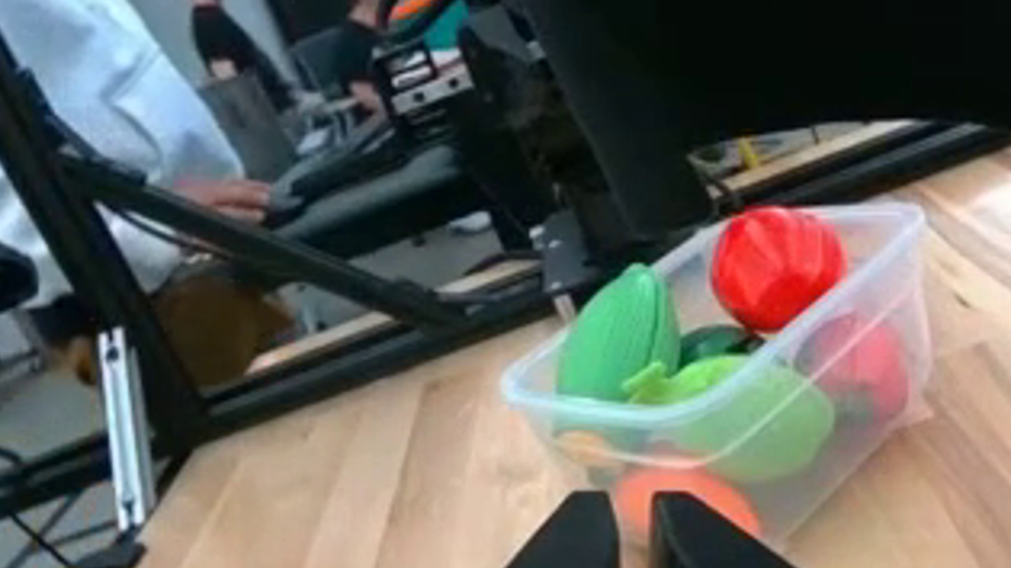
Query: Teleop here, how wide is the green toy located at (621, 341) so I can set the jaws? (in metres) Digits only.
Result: 0.059
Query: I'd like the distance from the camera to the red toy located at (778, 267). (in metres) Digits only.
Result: 0.442
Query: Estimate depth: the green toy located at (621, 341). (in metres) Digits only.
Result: 0.426
